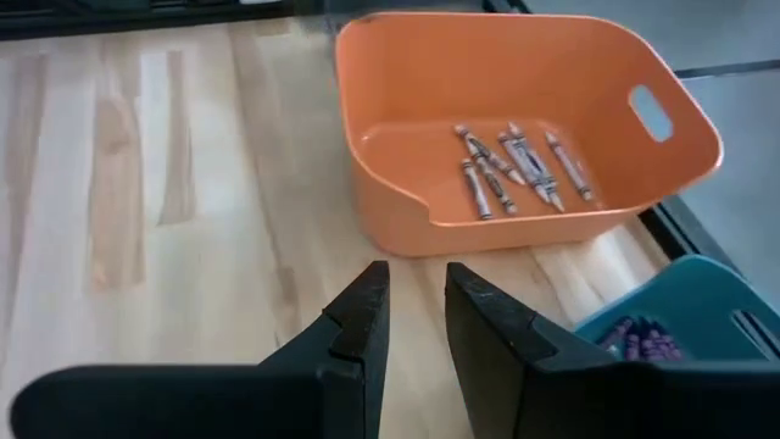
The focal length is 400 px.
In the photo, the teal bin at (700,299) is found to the right of the gripper.
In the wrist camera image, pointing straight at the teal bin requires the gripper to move down.
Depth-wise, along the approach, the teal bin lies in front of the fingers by 15.5 centimeters.
